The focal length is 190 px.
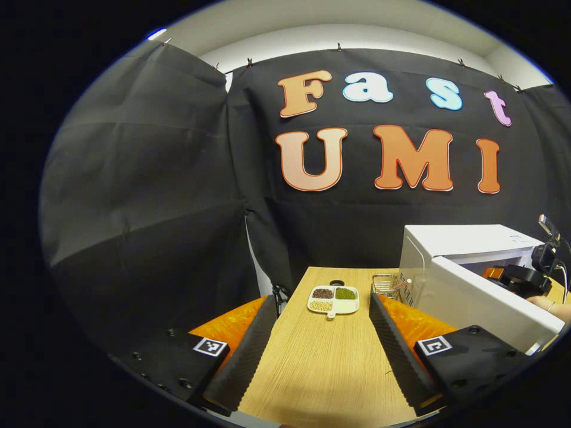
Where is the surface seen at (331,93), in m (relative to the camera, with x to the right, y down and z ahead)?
(0.187, -0.663, 0.721)

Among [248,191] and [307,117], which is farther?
[248,191]

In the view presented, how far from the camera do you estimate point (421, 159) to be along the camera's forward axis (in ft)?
2.030

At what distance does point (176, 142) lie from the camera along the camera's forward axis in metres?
0.662

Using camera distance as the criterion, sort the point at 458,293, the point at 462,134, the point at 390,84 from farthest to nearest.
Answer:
the point at 390,84
the point at 462,134
the point at 458,293

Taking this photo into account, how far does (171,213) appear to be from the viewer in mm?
629

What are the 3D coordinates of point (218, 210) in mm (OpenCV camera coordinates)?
(-318, -21, 860)

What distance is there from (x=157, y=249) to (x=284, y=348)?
20.86 inches

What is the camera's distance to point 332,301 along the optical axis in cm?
53.5

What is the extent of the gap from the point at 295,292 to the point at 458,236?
22.73 inches

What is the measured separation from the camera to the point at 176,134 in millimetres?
652

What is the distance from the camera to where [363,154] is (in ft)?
2.350

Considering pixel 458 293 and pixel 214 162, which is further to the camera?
pixel 214 162

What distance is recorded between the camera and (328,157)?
783mm

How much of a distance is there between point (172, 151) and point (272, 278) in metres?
0.973

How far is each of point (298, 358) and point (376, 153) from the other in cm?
84.8

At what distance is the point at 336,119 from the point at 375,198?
445 mm

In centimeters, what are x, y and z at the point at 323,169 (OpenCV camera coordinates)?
(16.2, -22.8, 81.0)

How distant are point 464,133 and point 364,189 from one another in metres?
0.619

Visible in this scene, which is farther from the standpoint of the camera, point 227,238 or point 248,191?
point 248,191

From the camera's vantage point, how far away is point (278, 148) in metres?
0.885

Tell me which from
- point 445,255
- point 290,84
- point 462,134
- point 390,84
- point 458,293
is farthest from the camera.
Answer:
point 290,84

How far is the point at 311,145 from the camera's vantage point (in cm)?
80.3
